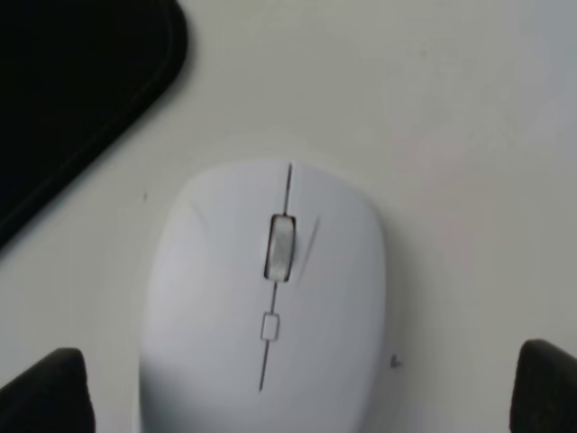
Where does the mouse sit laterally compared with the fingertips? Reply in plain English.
The lateral move that lines the hand up with the mouse is 0.9cm to the left.
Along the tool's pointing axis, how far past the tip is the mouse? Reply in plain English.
In the pointing direction, the distance still to close between the jaws and the mouse is 2.5cm.
